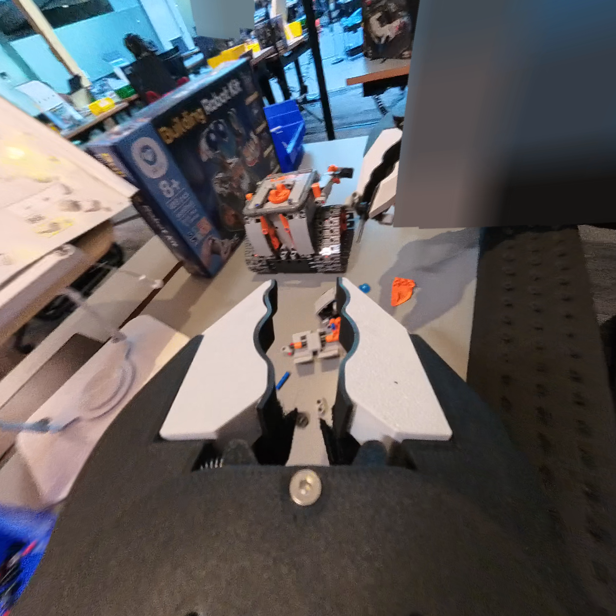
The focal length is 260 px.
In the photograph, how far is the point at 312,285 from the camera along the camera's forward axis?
38.9 centimetres

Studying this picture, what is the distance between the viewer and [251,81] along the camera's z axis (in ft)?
1.512

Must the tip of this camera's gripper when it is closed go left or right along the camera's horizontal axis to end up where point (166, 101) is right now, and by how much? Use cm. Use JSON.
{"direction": "left", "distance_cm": 19.6}

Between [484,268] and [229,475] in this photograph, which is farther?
[484,268]

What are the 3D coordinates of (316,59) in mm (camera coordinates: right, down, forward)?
(40, -1222, 1271)

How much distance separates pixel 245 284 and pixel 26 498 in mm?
366

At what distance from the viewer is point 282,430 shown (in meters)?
0.268

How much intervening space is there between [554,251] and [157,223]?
0.512 metres

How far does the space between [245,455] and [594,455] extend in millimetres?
262

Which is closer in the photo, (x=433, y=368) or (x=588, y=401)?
(x=433, y=368)

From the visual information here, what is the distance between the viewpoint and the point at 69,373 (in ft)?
1.343

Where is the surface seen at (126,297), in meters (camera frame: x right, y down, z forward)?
(-0.350, -0.020, 0.499)

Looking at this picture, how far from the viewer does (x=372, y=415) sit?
6.6 cm

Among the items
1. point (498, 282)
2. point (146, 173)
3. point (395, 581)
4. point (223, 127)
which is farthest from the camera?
point (223, 127)

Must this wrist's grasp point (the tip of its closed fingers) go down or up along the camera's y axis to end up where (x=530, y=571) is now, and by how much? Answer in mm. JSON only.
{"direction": "down", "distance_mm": 56}

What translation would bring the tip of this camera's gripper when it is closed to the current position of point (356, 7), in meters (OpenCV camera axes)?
(0.684, -4.239, 3.512)

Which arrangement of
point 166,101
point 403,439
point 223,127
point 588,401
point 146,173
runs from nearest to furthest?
point 403,439 < point 588,401 < point 146,173 < point 166,101 < point 223,127

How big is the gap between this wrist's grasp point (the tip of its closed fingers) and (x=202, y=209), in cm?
34.7

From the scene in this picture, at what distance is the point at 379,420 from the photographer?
0.213 feet

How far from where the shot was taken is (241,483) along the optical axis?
5.0 centimetres

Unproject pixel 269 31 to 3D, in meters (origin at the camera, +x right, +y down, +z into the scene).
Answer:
(-0.345, -2.487, 2.326)

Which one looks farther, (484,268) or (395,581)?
(484,268)

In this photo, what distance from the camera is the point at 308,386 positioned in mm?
293

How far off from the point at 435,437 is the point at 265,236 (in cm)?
33.9

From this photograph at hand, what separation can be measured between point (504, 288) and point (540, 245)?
3.22 inches

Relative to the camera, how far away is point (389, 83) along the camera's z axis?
1.448 meters

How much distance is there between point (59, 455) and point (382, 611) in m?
0.447
